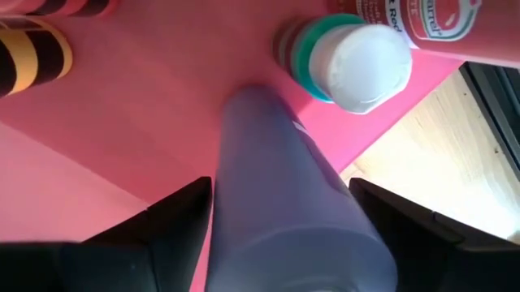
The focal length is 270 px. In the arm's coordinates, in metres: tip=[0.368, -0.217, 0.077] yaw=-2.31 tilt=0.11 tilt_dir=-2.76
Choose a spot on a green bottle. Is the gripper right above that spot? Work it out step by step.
Green bottle: pixel (349, 60)
Spot straight below the gripper: (261, 120)
Offset right in the picture ~ 0.016 m
Offset up in the picture ~ 0.052 m
Picture right, in the arm's axes = (cos(yaw), sin(yaw)) = (cos(-2.31), sin(-2.31)) = (-0.674, -0.739)
Picture up, in the arm's axes = (-sin(yaw), cos(yaw)) = (0.739, -0.674)
Move = offset right * picture right + offset up * picture up = 0.016 * (-0.674, -0.739) + 0.052 * (0.739, -0.674) = (0.028, -0.047) m
Target = tip + move = (0.368, -0.217) + (0.028, -0.047) = (0.396, -0.264) m
Length of the move = sqrt(0.028**2 + (-0.047)**2) = 0.055 m
Lined up (within 0.02 m)? 0.055 >= 0.02, so no
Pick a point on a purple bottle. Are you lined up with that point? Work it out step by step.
Purple bottle: pixel (283, 202)
Spot straight below the gripper: (261, 120)
Offset right in the picture ~ -0.008 m (measured in the arm's xy plane; from this camera angle, the point appears right of the landing spot)
Offset up in the picture ~ 0.021 m (measured in the arm's xy plane; from this camera angle, the point appears below the landing spot)
Picture right, in the arm's axes = (cos(yaw), sin(yaw)) = (cos(-2.31), sin(-2.31)) = (-0.674, -0.739)
Picture up, in the arm's axes = (-sin(yaw), cos(yaw)) = (0.739, -0.674)
Move = offset right * picture right + offset up * picture up = -0.008 * (-0.674, -0.739) + 0.021 * (0.739, -0.674) = (0.021, -0.008) m
Target = tip + move = (0.368, -0.217) + (0.021, -0.008) = (0.389, -0.225) m
Length of the move = sqrt(0.021**2 + (-0.008)**2) = 0.022 m
Lined up (within 0.02 m)? 0.022 >= 0.02, so no
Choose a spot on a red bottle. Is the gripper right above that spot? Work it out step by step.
Red bottle: pixel (422, 23)
Spot straight below the gripper: (261, 120)
Offset right in the picture ~ 0.043 m
Offset up in the picture ~ 0.062 m
Picture right, in the arm's axes = (cos(yaw), sin(yaw)) = (cos(-2.31), sin(-2.31)) = (-0.674, -0.739)
Picture up, in the arm's axes = (-sin(yaw), cos(yaw)) = (0.739, -0.674)
Move = offset right * picture right + offset up * picture up = 0.043 * (-0.674, -0.739) + 0.062 * (0.739, -0.674) = (0.017, -0.074) m
Target = tip + move = (0.368, -0.217) + (0.017, -0.074) = (0.385, -0.291) m
Length of the move = sqrt(0.017**2 + (-0.074)**2) = 0.076 m
Lined up (within 0.02 m)? 0.076 >= 0.02, so no
